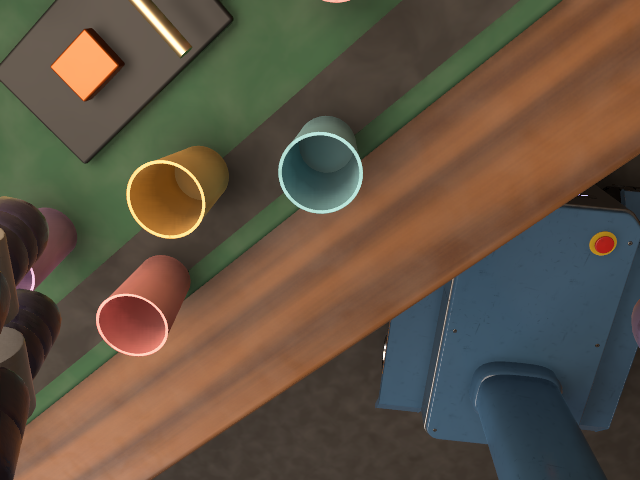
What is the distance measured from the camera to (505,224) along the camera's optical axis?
0.497m

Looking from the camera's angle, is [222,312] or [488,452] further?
[488,452]

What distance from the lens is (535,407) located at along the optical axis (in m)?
1.001

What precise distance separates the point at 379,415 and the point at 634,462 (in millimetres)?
724

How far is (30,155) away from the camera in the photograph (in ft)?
1.587

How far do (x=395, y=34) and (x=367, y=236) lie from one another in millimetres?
177

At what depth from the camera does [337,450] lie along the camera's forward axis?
1592 millimetres

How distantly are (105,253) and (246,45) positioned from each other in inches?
9.19

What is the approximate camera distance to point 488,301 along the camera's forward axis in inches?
42.12

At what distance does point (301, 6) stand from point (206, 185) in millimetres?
155

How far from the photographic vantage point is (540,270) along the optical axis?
3.408ft

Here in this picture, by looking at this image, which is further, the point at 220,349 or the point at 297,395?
the point at 297,395

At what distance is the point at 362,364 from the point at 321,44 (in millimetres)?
1149

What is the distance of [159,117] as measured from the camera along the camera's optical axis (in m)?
0.463

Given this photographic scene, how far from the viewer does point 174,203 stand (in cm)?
46.1

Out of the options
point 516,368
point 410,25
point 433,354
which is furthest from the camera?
point 433,354

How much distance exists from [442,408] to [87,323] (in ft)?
2.753

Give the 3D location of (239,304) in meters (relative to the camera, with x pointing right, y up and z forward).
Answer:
(-0.080, -0.064, 0.548)

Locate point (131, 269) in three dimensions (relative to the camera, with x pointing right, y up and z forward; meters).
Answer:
(-0.177, -0.028, 0.520)

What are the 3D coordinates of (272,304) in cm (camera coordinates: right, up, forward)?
(-4.7, -6.4, 54.5)

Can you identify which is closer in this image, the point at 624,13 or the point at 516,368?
the point at 624,13

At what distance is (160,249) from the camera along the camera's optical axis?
51.0 centimetres

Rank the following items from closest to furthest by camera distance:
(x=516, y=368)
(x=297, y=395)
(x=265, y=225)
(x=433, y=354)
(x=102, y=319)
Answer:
(x=102, y=319) < (x=265, y=225) < (x=516, y=368) < (x=433, y=354) < (x=297, y=395)
